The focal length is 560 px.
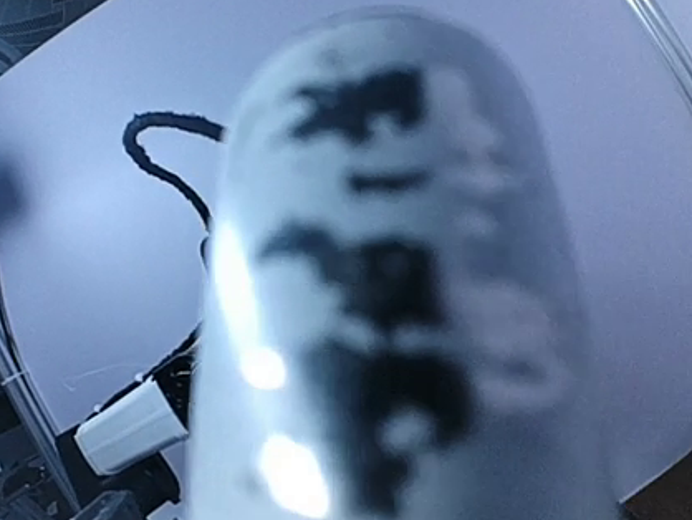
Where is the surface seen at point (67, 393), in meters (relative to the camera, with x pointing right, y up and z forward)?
(-0.373, -0.183, 0.679)

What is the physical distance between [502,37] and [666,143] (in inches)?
10.71

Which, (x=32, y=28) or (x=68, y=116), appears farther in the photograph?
(x=32, y=28)

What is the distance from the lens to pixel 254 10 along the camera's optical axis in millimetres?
679

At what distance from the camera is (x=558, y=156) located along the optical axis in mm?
678

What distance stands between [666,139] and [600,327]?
275 mm

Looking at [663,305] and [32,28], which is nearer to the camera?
[663,305]

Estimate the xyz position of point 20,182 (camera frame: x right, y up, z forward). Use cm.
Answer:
(-44.8, 10.1, 68.0)

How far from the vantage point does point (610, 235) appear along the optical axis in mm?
678

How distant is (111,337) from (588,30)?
75.8 centimetres

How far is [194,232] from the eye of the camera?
2.224 feet

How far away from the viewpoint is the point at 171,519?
19.10 inches

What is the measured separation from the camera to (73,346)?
2.229 ft

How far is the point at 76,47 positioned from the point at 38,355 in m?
0.43

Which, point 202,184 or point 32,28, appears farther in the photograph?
point 32,28

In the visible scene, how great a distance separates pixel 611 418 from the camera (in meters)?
0.68

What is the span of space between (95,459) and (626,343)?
0.64 metres

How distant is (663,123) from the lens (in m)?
0.68

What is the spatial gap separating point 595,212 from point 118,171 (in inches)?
24.35

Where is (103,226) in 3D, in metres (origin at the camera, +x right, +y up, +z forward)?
(-0.313, 0.041, 0.679)

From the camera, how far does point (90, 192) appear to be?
679mm
